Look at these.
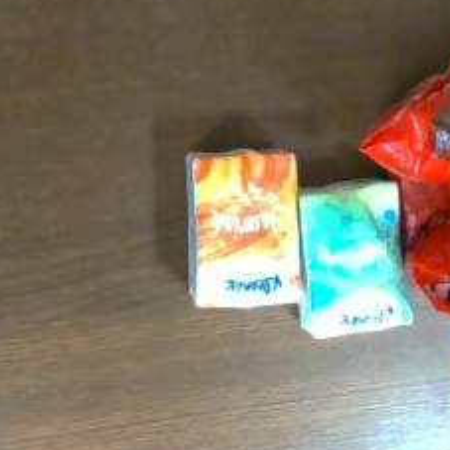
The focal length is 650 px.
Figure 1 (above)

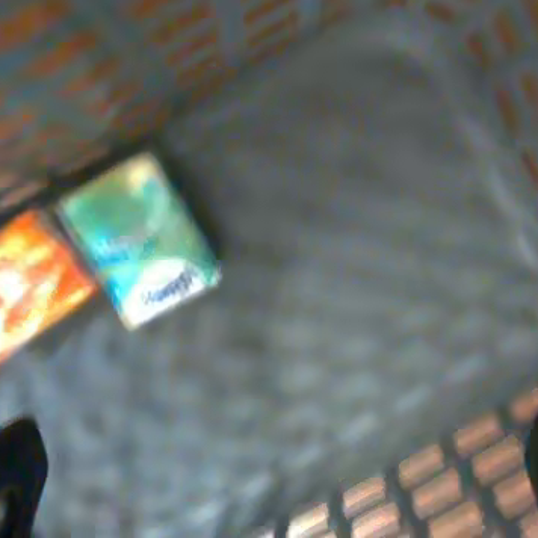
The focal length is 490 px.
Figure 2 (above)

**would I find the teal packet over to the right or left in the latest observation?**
left

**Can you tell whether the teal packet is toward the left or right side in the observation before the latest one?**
right

